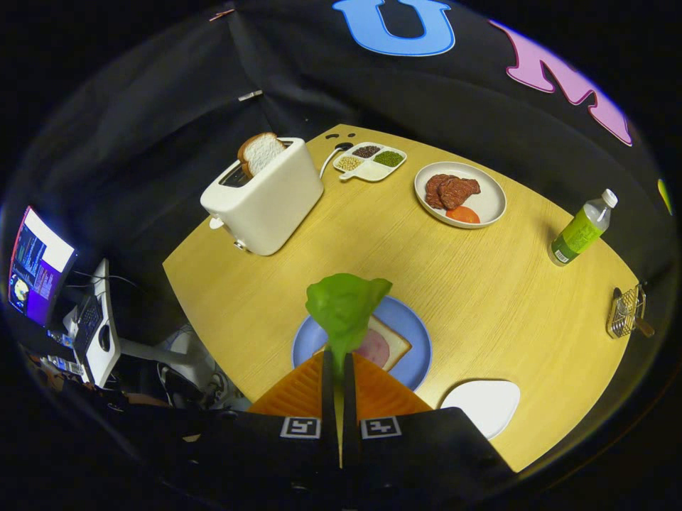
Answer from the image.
Operator: What's the depth to the white toaster at (264, 199)? (Unit: millimetres) Just the number.
Robot: 351
Operator: Work out how far the empty white tray at (485, 405) is from the camera's viewpoint. (Unit: millimetres) Just the number.
Robot: 224
Operator: What distance is there between the blue plate at (415, 362) and the spot at (379, 172)? (Unit: millimetres) Just the number.
Robot: 449
Operator: How far off is the white plate at (491, 206) from whoever took this picture? (Unit: millimetres) Just the number.
Robot: 406
Operator: Along the viewing direction, how far away is the blue plate at (415, 362)? (Unit: millimetres) Just the number.
Robot: 282
